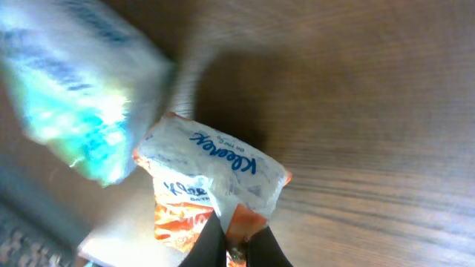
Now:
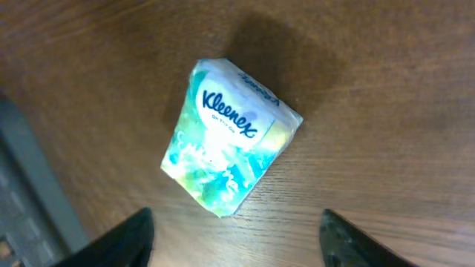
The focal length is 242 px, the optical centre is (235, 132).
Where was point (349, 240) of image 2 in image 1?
on the gripper
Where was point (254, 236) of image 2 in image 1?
hidden
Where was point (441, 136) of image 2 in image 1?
[339, 66]
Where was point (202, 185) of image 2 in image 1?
[81, 148]
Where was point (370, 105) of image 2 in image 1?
[247, 26]
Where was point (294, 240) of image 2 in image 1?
hidden
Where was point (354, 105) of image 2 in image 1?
[228, 28]
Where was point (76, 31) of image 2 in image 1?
out of view
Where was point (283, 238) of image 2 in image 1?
hidden
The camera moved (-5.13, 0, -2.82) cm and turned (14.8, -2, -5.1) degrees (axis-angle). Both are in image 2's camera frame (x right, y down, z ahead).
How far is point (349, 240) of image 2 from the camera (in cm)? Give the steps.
Match in image 1: it moves with the camera, so can't triangulate
Estimated depth ≈ 6.9 cm
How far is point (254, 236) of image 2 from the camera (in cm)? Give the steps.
Match in image 1: hidden, so can't triangulate
Estimated depth ≈ 17.4 cm
